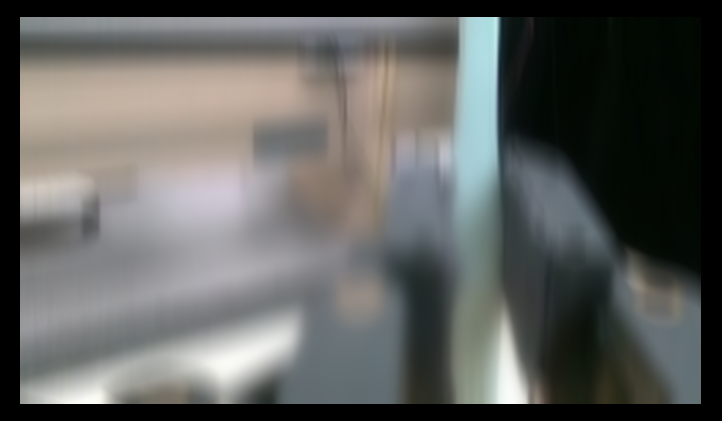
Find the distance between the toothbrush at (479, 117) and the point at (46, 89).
4.5 ft

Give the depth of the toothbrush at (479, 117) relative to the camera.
0.3 ft

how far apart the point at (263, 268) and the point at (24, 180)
2.1 ft

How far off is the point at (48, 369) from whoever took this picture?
4.5 ft

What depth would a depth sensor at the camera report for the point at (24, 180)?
4.4 ft

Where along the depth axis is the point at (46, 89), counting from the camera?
4.2 ft

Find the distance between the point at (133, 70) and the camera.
4.4 ft

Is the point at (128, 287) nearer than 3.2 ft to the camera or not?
Nope

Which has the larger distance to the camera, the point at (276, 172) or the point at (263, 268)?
The point at (276, 172)

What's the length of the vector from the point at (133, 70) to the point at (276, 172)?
3.7 ft

